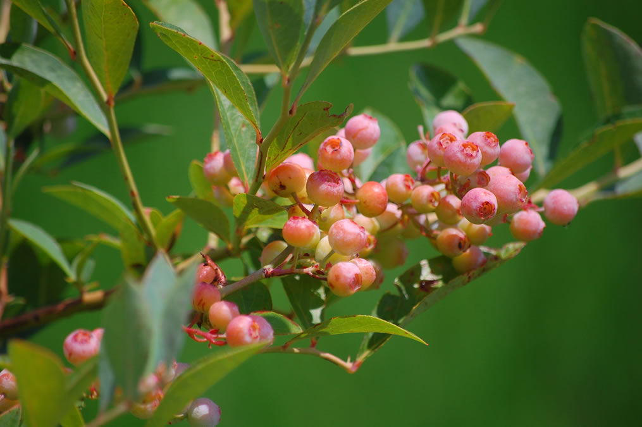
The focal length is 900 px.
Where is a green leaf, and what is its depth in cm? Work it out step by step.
Location: (426, 291)
Endpoints: (357, 356), (520, 242)
Size in pixels = √((520 − 357)² + (356 − 242)²) = 199 px
Actual size ≈ 5.8 cm
Distance = focal length × actual size ÷ size in pixels = 900 × 5.8 ÷ 199 = 26.2 cm
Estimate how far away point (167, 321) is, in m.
0.18
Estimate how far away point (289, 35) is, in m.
0.23
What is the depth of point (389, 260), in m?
0.27
